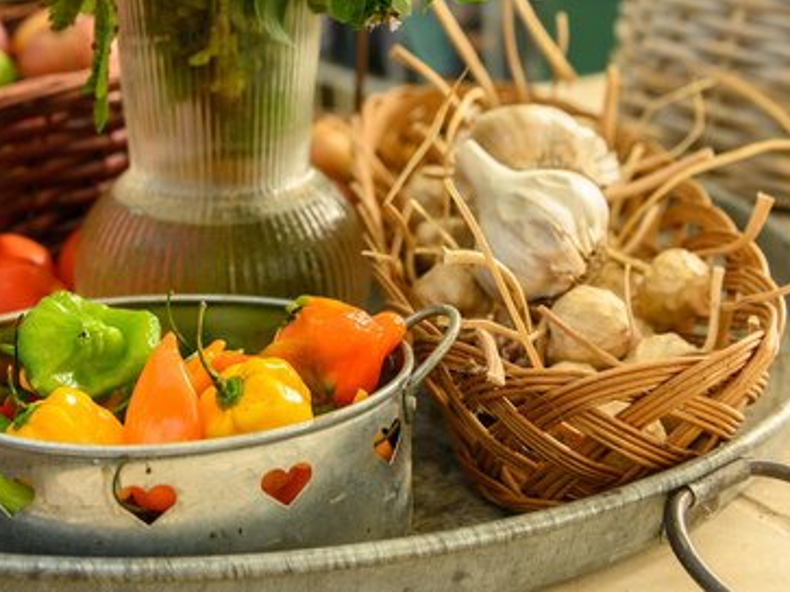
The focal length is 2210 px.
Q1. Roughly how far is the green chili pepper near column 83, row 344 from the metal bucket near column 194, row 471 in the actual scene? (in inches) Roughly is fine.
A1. 4 inches

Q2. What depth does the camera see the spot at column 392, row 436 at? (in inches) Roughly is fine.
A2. 37 inches

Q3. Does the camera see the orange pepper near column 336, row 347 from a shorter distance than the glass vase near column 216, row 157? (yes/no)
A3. yes

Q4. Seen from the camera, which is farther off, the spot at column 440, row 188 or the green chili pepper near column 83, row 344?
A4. the spot at column 440, row 188

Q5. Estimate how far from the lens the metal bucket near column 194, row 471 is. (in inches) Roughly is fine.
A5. 35 inches

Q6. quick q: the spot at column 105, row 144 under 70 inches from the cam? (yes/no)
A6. yes

